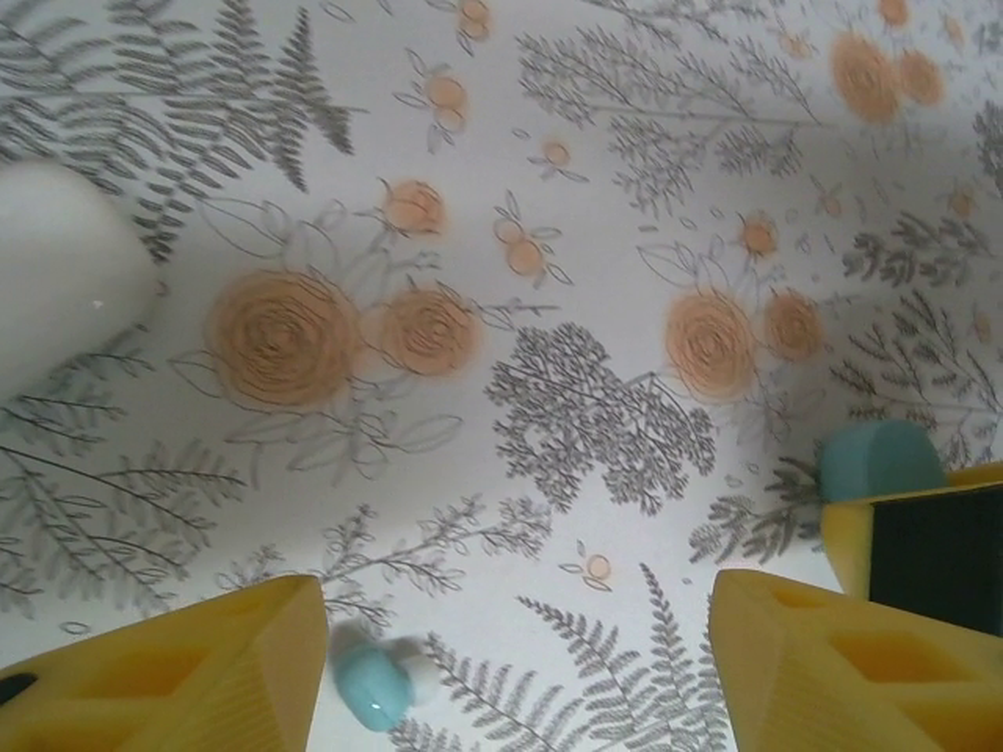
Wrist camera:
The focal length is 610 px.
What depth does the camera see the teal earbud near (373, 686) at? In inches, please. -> 5.9 in.
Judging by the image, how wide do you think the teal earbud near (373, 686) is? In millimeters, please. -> 20 mm.
